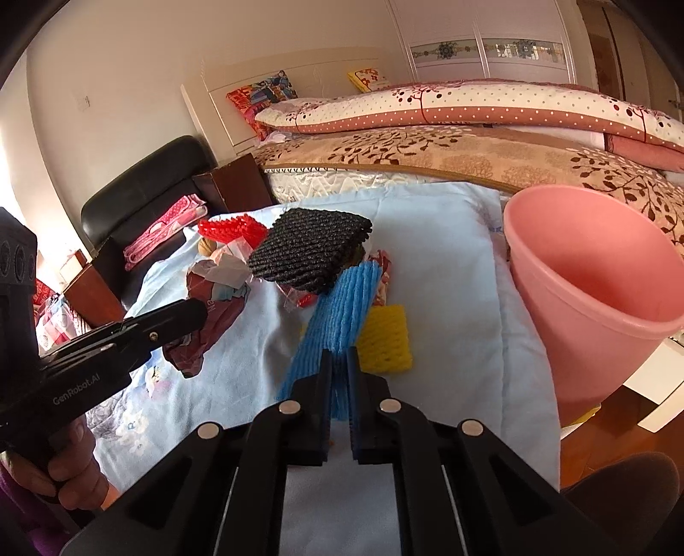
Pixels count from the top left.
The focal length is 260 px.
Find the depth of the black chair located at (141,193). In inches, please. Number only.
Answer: 38.8
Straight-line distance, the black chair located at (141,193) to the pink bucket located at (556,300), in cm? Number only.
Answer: 151.6
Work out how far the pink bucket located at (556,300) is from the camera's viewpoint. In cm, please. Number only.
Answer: 13.4
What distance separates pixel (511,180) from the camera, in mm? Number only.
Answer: 343
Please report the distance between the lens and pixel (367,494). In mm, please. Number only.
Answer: 107
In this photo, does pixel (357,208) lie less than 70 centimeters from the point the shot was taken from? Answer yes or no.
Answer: Yes
